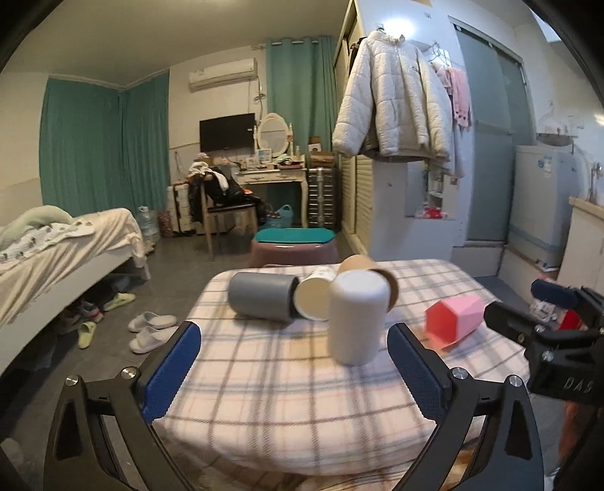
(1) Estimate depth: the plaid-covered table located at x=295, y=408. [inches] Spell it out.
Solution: Eight inches.
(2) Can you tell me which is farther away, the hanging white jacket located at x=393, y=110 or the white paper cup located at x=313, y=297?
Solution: The hanging white jacket.
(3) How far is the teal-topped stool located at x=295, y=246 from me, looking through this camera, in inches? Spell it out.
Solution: Thirty-two inches.
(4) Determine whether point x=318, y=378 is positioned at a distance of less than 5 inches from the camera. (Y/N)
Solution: N.
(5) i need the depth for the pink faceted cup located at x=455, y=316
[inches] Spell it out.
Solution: Nine inches.
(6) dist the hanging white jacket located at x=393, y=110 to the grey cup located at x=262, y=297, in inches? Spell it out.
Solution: Forty-one inches.
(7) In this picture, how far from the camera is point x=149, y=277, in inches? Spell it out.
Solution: Sixty-three inches.
